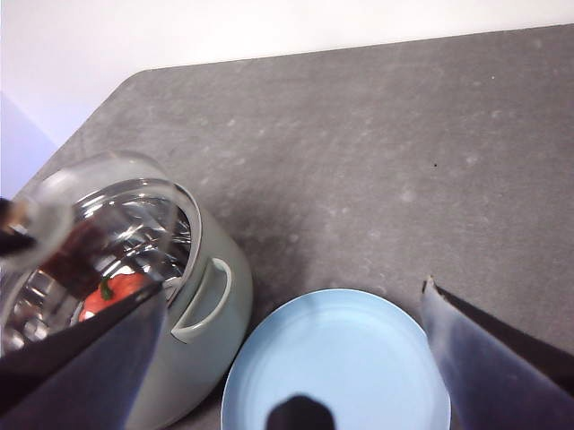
1. Give a pixel on the small orange-red pumpkin, and its distance along the optical axis in cm.
(115,292), 41.5 cm
2. Give the pixel coordinates of a shallow light-blue plate.
(359,350)
3. How much distance separates the camera from point (349,76)?
68.7 cm
